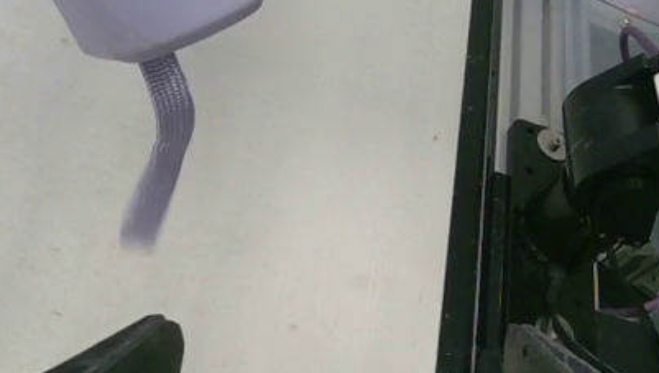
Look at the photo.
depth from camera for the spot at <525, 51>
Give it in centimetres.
about 62.4 centimetres
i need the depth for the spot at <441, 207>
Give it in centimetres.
about 50.5 centimetres
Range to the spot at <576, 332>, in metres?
about 0.473 metres
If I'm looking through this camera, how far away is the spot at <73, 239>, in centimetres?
about 41.3 centimetres
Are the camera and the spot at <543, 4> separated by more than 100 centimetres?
no
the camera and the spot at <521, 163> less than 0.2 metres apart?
no
